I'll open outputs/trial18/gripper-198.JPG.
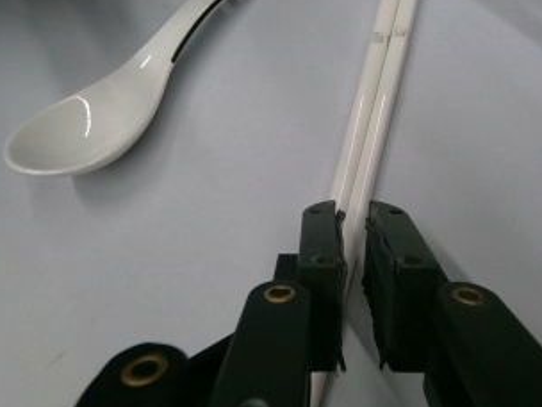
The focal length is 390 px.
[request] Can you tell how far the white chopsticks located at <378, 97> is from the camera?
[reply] about 14.1 centimeters
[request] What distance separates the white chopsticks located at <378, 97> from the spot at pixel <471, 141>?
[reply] about 3.7 centimeters
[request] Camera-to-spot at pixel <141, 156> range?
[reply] about 15.9 centimeters
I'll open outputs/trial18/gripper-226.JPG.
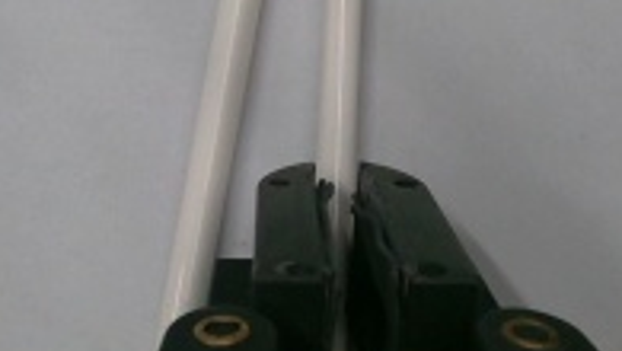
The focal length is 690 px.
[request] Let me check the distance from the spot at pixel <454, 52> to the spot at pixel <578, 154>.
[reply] about 2.8 centimeters
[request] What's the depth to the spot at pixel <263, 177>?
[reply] about 10.4 centimeters
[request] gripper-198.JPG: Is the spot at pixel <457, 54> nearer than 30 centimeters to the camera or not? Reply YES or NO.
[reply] YES
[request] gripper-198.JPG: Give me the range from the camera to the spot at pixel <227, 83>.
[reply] about 16.4 centimeters
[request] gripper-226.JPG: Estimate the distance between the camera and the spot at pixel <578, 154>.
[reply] about 12.0 centimeters
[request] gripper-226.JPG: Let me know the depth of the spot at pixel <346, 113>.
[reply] about 12.2 centimeters
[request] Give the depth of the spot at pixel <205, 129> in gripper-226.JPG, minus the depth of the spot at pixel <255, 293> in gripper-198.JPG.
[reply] 5.3 centimeters
